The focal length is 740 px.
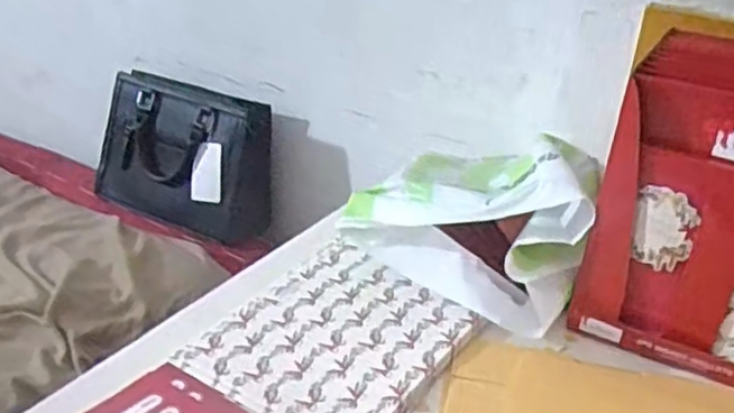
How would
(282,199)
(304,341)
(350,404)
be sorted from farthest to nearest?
(282,199)
(304,341)
(350,404)

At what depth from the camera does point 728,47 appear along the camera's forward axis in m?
0.723

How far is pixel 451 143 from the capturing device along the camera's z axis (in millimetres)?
957

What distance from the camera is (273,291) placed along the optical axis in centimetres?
69.0

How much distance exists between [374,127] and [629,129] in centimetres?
48.3

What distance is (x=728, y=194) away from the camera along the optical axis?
1.913 feet

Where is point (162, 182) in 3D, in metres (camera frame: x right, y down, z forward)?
(-0.298, -0.035, 1.075)

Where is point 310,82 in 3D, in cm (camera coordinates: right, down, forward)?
(-8.3, -18.2, 108.6)

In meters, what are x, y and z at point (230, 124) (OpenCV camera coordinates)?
(-0.194, -0.117, 1.052)

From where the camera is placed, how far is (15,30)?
1510 mm

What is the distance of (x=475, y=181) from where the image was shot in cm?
80.2

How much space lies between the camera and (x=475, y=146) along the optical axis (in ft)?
3.073

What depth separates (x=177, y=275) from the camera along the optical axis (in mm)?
937

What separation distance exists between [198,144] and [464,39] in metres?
0.405

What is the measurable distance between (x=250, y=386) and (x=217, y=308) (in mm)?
119

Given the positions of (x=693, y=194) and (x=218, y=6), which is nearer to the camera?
(x=693, y=194)

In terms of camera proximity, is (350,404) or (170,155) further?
(170,155)

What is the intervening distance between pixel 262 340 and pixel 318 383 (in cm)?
7.1

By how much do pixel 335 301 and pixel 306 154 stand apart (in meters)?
0.472

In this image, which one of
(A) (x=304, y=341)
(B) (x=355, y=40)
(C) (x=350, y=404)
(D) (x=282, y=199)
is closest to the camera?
(C) (x=350, y=404)

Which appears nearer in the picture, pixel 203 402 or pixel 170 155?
pixel 203 402

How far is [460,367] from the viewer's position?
61.8 cm

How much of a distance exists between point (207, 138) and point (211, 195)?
83 millimetres
